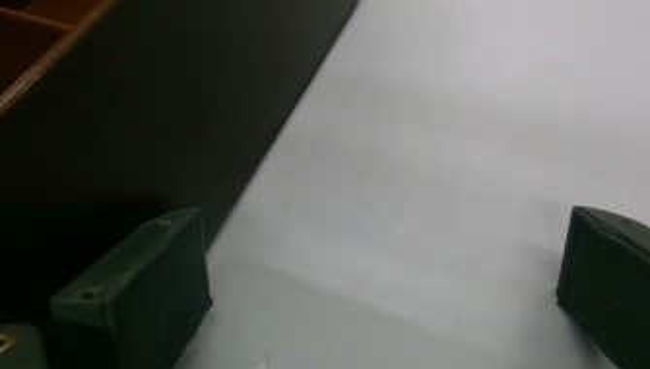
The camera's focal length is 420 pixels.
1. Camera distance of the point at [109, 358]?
About 65 millimetres
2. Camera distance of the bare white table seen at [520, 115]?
About 153 millimetres
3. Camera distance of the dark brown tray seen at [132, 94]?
About 101 millimetres
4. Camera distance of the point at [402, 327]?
About 120 millimetres
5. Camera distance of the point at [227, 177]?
About 142 millimetres
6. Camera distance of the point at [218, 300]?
About 134 millimetres
